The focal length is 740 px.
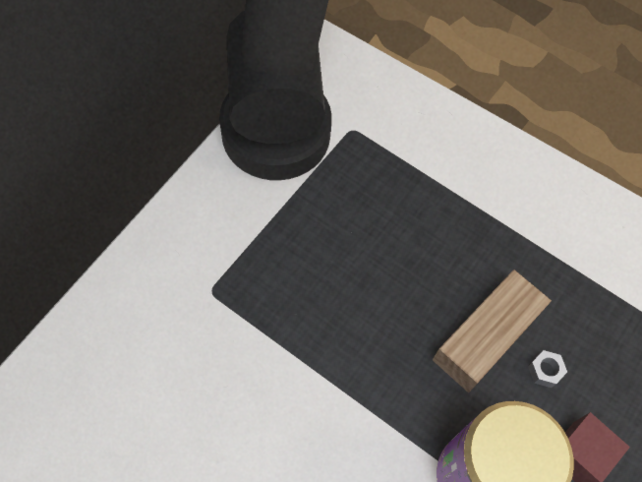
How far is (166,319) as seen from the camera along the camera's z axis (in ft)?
2.095

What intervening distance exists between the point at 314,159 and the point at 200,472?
0.961ft

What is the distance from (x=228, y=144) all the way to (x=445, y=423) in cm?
31.1

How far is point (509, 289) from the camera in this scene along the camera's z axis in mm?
627

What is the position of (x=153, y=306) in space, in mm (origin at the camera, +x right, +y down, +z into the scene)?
(-144, 56, 643)

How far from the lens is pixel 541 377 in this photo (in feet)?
2.020

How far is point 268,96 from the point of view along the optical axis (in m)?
0.596

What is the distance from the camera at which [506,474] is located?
1.596ft

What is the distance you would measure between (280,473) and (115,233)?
386 millimetres

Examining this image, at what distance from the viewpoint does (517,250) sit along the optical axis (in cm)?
68.1

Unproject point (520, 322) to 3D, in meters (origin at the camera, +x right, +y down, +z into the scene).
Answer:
(0.165, 0.067, 0.615)

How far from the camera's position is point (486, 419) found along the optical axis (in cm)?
50.2

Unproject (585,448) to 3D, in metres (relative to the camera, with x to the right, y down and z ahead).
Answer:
(0.203, 0.159, 0.568)

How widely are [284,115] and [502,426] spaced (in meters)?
0.301

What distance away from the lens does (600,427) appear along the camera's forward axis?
575 mm

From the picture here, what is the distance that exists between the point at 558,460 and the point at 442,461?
0.334 feet

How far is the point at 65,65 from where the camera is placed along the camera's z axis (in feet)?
2.018
